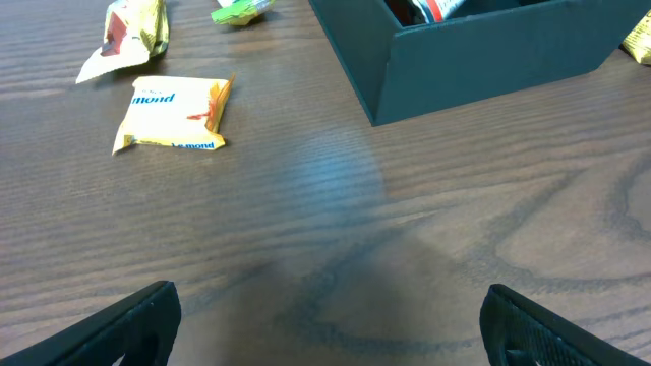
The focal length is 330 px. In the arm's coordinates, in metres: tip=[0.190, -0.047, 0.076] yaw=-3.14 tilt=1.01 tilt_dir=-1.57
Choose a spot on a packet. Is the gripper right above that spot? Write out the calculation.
Packet: pixel (175, 111)
Where the gripper would land: (323, 338)
Offset right in the picture ~ -0.100 m
Offset up in the picture ~ 0.132 m
Picture right, in the arm's axes = (cos(yaw), sin(yaw)) = (cos(-3.14), sin(-3.14)) = (-1.000, -0.002)
Picture up, in the arm's axes = (-sin(yaw), cos(yaw)) = (0.002, -1.000)
Move = offset right * picture right + offset up * picture up = -0.100 * (-1.000, -0.002) + 0.132 * (0.002, -1.000) = (0.100, -0.132) m
New position = tip + move = (0.190, -0.047) + (0.100, -0.132) = (0.290, -0.179) m
Distance to move = sqrt(0.100**2 + (-0.132)**2) = 0.166 m
Lined up (within 0.02 m)? 0.166 >= 0.02, so no
